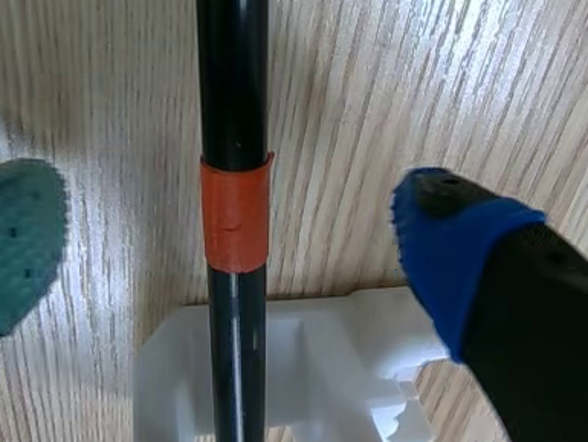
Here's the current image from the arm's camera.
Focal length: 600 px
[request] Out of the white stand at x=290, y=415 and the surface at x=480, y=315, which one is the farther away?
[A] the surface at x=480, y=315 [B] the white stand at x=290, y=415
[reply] [B]
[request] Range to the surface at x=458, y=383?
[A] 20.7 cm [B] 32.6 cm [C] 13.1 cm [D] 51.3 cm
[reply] [A]
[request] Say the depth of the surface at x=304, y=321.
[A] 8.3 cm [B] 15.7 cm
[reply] [B]
